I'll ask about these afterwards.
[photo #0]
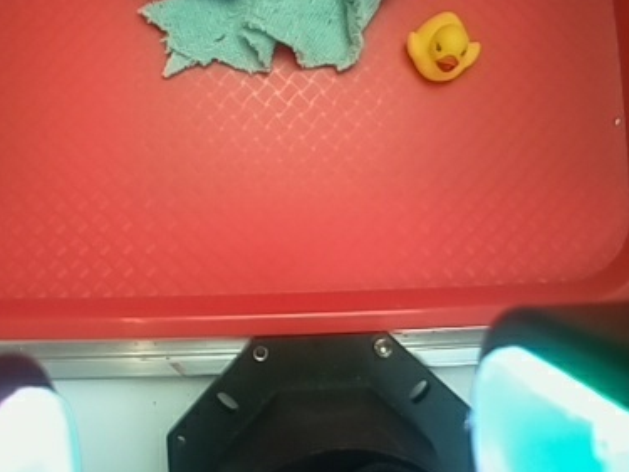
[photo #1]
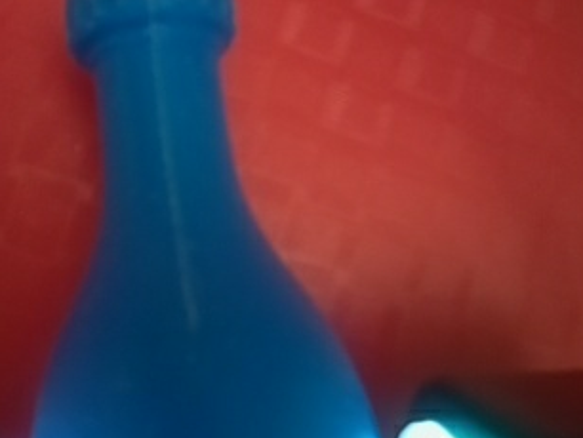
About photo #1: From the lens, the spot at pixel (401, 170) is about 0.083 m away.
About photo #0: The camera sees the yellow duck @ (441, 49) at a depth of 0.274 m.
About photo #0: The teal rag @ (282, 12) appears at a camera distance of 0.270 m.
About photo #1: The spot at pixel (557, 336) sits 0.086 m from the camera.
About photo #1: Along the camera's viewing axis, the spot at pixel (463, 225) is 0.084 m out.
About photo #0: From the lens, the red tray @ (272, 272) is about 0.284 m away.
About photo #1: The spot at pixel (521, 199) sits 0.086 m from the camera.
